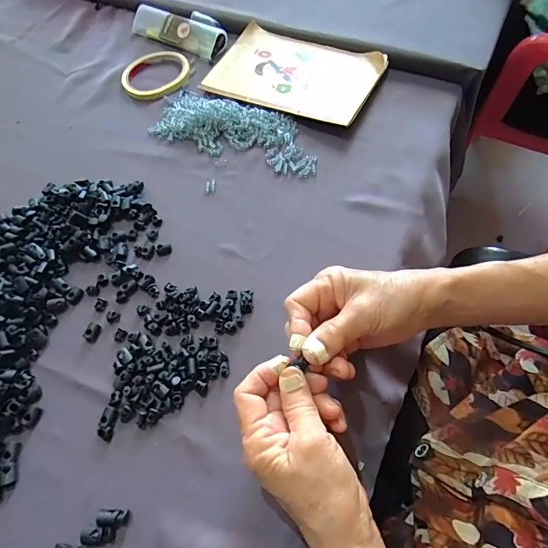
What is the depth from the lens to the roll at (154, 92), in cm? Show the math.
Opposite edges: (123, 89), (189, 60)
Real size across the view ≈ 9.8 cm
Size in pixels = √((189 − 123)² + (89 − 60)²) = 72 px
Focal length ≈ 410 px
Depth = focal length × real size / size in pixels = 410 × 9.8 / 72 = 55.8 cm
